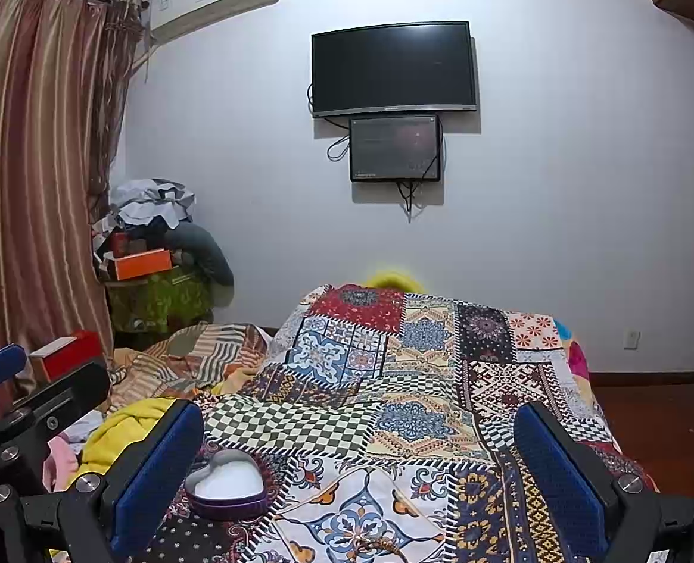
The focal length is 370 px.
i need the depth for the heart-shaped box at [226, 483]
[metres] Number only. 0.37
Is the patchwork quilt at [486, 534] less than 0.1 m from the camera? No
How distant is the patchwork quilt at [486, 534] from pixel [114, 44] (metres)? Number only. 2.68
Give me the range from the camera to pixel [484, 260]. [metres] Number only. 1.56
how far is the heart-shaped box at [226, 483] from pixel [276, 47] in real life
[metres] Number only. 1.89
Please tell me the depth of pixel [96, 327] as seen from the camera. [metres] Number only. 1.61
